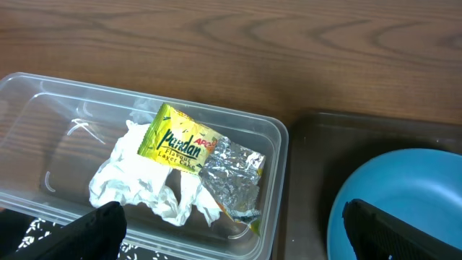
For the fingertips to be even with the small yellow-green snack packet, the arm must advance 139 mm.
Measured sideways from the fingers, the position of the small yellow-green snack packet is 55 mm to the left.
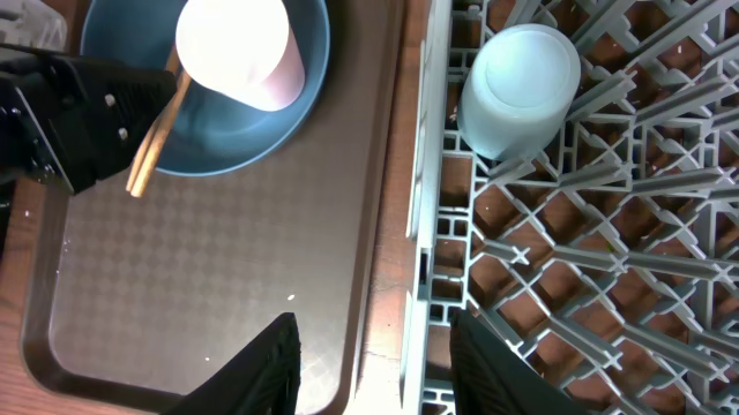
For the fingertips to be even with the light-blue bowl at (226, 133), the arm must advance 251 mm.
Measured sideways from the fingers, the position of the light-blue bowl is 123 mm to the left.
